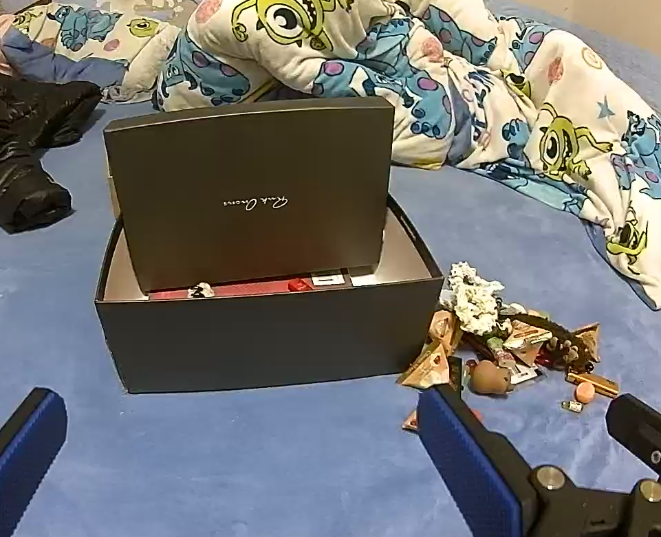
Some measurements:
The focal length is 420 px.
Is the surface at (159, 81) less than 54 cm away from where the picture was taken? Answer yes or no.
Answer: No
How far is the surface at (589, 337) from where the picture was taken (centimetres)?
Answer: 45.7 cm
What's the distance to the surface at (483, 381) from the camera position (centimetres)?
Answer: 41.2 cm
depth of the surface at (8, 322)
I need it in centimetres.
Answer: 40.9 cm
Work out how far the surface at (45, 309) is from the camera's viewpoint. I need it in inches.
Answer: 17.3 in
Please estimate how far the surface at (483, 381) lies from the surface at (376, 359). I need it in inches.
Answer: 4.7 in
